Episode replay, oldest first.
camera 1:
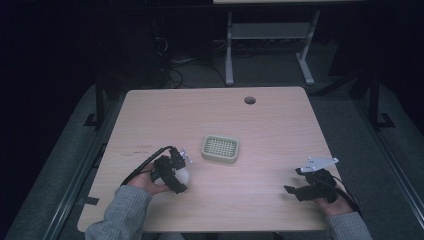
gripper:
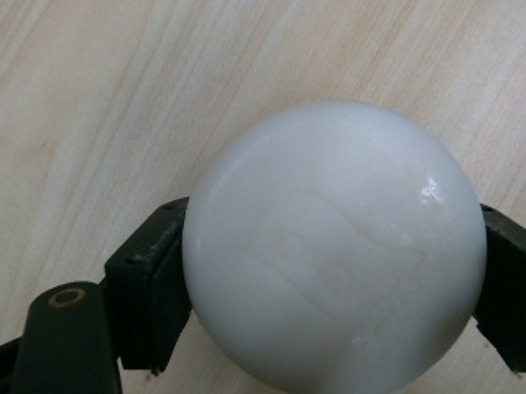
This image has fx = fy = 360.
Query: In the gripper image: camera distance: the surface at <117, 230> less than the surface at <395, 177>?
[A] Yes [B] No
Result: B
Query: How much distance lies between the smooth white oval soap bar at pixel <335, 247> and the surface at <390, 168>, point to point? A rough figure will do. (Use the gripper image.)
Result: 19mm
